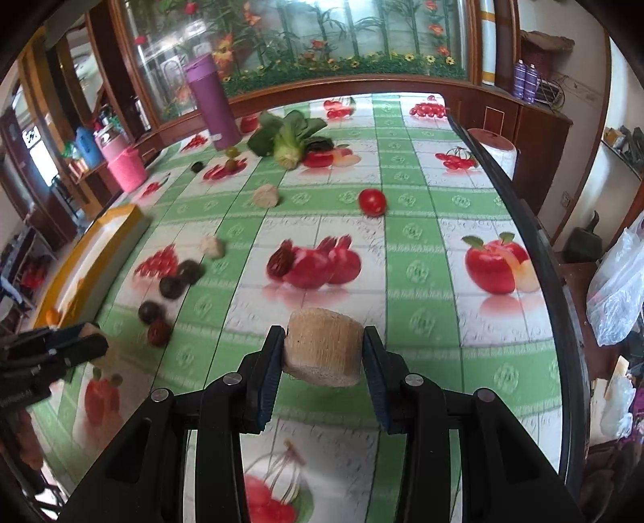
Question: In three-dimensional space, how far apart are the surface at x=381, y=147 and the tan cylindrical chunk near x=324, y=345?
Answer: distance from the surface at x=381, y=147 to the tan cylindrical chunk near x=324, y=345 is roughly 34.6 cm

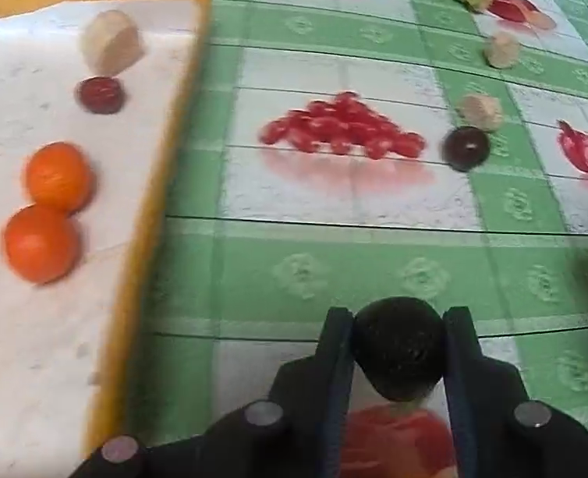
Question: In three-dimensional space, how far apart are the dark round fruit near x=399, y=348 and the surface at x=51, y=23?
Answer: distance from the dark round fruit near x=399, y=348 to the surface at x=51, y=23 is roughly 32.5 cm

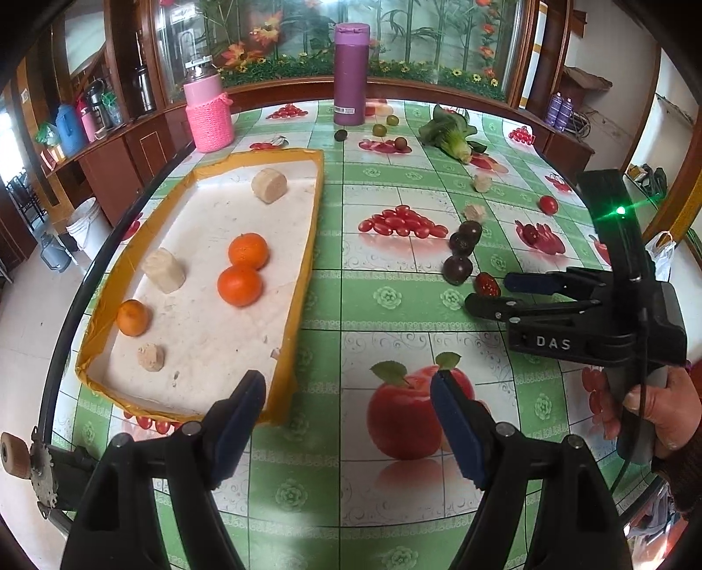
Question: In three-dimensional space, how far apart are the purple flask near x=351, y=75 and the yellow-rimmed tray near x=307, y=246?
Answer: distance from the purple flask near x=351, y=75 to the yellow-rimmed tray near x=307, y=246 is roughly 41.2 cm

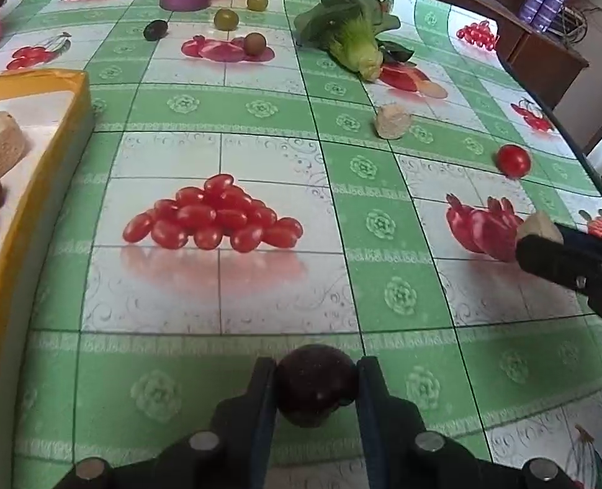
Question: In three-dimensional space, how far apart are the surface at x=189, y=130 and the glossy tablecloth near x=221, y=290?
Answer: distance from the surface at x=189, y=130 to the glossy tablecloth near x=221, y=290 is roughly 12.3 cm

